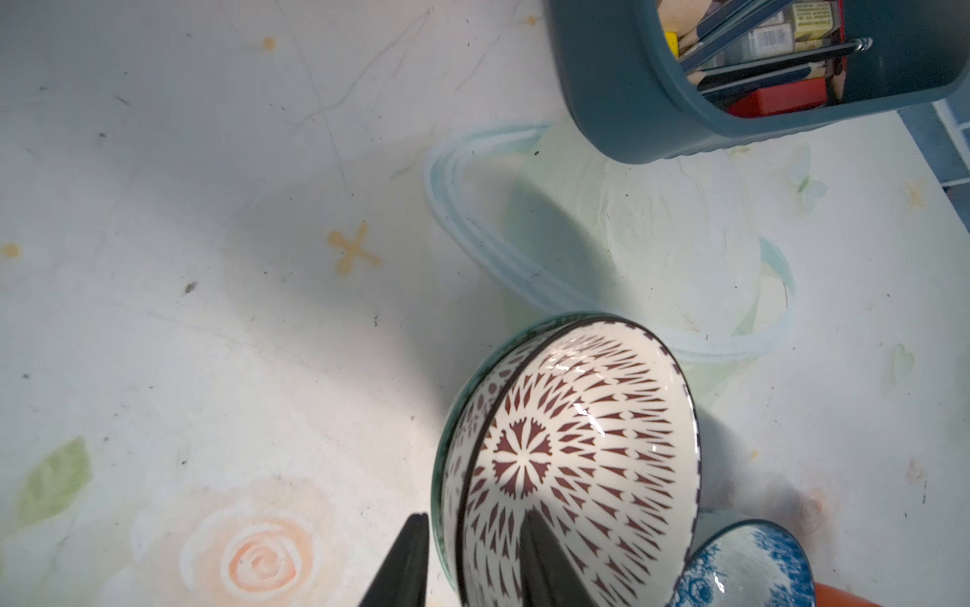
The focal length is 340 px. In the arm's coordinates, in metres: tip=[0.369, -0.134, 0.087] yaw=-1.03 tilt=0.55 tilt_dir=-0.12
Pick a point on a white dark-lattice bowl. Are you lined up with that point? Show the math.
White dark-lattice bowl: at (577, 451)
Going straight down, the gripper lands at: (419, 426)
Gap right in the image ≈ 0.073 m
Gap up in the image ≈ -0.012 m
Image right, in the arm's axes = (cos(yaw), sin(yaw)) = (cos(-1.03), sin(-1.03)) = (0.515, -0.857)
Image up, in the arm's axes = (-sin(yaw), cos(yaw)) = (0.857, 0.515)
Move = gap right * image right + gap up * image up = 0.073 * (0.515, -0.857) + (-0.012) * (0.857, 0.515) = (0.027, -0.069) m
Goal = tip + move = (0.369, -0.134) + (0.027, -0.069) = (0.396, -0.203) m
Distance to move = sqrt(0.027^2 + (-0.069)^2) = 0.074 m
Lined up (within 0.02 m)? 0.074 >= 0.02, so no
